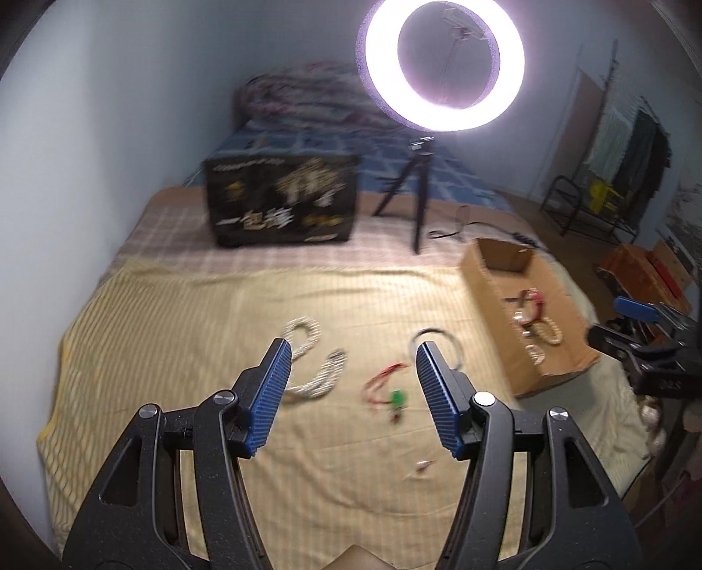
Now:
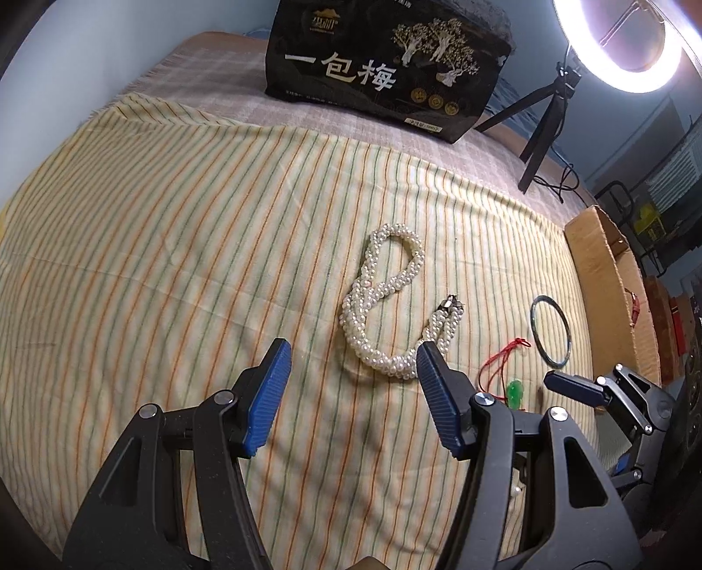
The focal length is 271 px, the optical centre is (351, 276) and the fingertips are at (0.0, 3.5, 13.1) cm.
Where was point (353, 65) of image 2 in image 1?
[262, 216]
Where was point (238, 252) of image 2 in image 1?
[219, 351]
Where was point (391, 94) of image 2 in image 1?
[291, 226]
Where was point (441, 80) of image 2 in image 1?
[318, 205]
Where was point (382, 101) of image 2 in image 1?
[288, 233]
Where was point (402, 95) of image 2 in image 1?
[299, 224]
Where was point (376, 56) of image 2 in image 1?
[274, 204]
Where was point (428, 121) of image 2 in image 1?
[323, 233]
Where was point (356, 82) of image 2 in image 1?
[266, 227]
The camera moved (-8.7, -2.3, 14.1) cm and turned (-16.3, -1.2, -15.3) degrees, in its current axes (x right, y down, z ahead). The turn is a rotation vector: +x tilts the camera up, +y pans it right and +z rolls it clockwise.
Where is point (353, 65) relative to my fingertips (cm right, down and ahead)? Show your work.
Same point in image 1: (262, 216)
Lens distortion: too large to triangulate
Depth by eye ≈ 20.4 cm
Right of the camera ≈ 0.2 cm
Down from the camera ≈ -20.5 cm
Offset = (right, down, depth) − fingertips = (0.2, -20.5, 20.4) − (0.0, 3.5, 13.1) = (0.2, -24.0, 7.3) cm
Between the fingers? no
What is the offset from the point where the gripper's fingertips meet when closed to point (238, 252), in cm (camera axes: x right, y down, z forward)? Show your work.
Same point in image 1: (219, 351)
Lens distortion: too large to triangulate
Depth by eye ≈ 14.2 cm
Right of the camera ≈ -6.3 cm
Down from the camera ≈ -1.4 cm
Offset = (right, down, depth) − fingertips = (-6.3, -1.4, 14.2) − (0.0, 3.5, 13.1) = (-6.3, -4.9, 1.1) cm
Between the fingers? no
